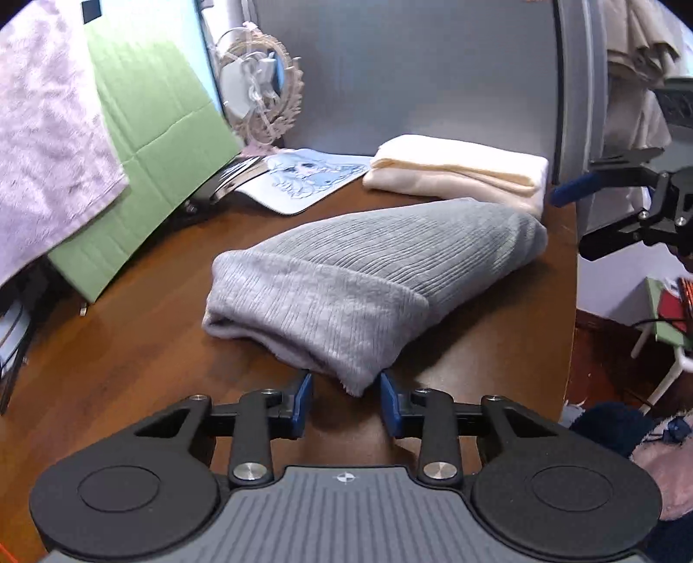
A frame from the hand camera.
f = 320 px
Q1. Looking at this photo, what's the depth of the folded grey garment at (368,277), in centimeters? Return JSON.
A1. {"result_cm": 16.2}

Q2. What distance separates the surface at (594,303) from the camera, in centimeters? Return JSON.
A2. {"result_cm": 93.5}

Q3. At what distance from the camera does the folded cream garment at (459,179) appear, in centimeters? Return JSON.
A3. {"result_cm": 30.3}

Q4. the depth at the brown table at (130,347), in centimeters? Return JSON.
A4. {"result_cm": 22.5}

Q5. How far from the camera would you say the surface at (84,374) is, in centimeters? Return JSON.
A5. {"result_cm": 20.5}

